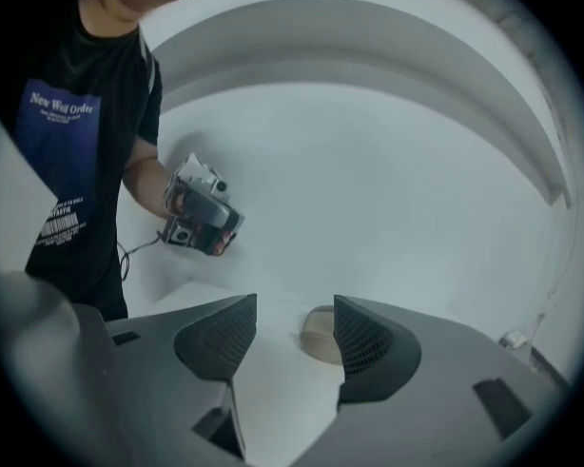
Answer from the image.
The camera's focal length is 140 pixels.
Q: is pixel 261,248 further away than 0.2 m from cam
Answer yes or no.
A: yes
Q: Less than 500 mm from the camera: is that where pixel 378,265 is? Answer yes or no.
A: yes
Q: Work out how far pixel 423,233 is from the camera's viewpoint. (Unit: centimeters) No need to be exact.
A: 30 cm
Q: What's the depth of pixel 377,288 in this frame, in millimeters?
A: 343 mm
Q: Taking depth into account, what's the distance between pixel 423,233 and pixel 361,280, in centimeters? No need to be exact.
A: 21 cm
